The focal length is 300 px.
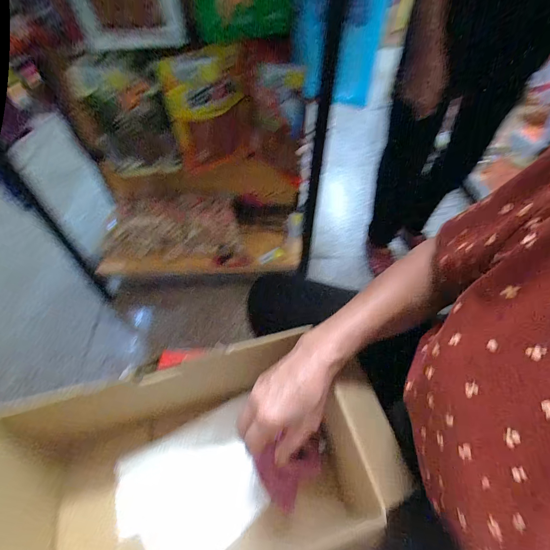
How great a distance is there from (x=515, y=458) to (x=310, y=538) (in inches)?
12.13

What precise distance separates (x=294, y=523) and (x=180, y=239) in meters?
0.823

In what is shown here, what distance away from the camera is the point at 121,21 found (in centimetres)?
58.3

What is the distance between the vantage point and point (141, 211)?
0.908 m

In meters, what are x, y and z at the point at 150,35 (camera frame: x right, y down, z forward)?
(-0.242, -0.466, 0.588)

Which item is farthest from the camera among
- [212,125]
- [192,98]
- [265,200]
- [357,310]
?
[265,200]

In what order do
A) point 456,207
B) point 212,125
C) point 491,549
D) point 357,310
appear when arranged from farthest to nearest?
point 456,207
point 212,125
point 357,310
point 491,549

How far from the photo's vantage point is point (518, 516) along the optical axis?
170 millimetres

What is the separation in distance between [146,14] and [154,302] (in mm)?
765

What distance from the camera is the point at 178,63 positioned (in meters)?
0.618

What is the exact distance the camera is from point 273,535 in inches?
14.68

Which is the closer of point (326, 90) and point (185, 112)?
point (326, 90)

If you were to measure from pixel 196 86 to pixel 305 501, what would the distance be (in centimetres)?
78.7

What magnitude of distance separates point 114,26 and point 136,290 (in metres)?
0.743

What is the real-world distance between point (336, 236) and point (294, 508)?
39.33 inches

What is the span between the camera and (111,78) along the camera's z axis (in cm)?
63.2

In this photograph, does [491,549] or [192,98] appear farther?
[192,98]

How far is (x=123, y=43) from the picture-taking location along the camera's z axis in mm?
613

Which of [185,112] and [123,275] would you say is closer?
[185,112]

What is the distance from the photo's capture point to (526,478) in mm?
170

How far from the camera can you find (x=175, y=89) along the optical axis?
0.673 meters

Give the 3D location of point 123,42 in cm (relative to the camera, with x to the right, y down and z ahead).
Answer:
(-30.6, -47.0, 61.2)

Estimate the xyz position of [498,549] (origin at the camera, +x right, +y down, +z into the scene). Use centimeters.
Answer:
(13.0, 15.9, 17.5)
